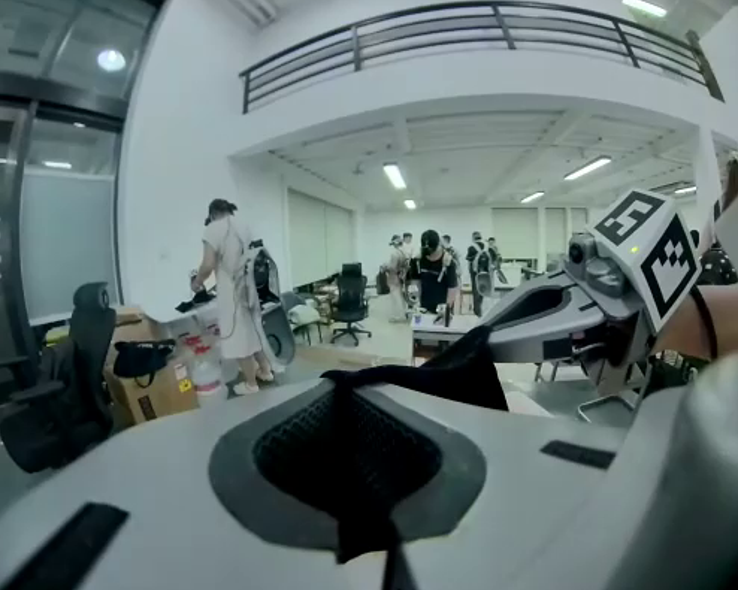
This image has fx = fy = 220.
(1) Need the closer of the point at (245,387) and the point at (465,324) to the camera.
Solution: point at (245,387)
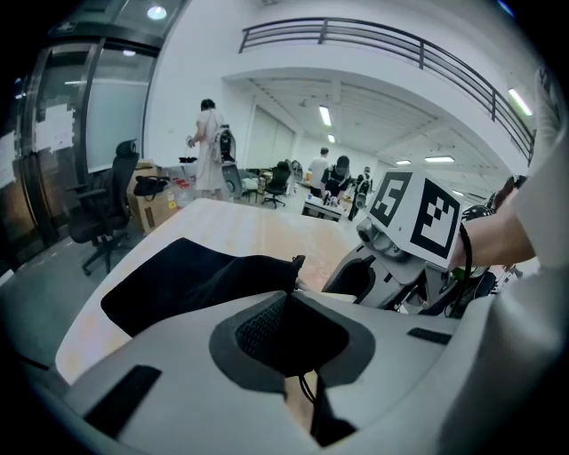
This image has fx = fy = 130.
(2) Need the closer of the point at (261,121) and the point at (242,115) to the camera.
Solution: point at (242,115)
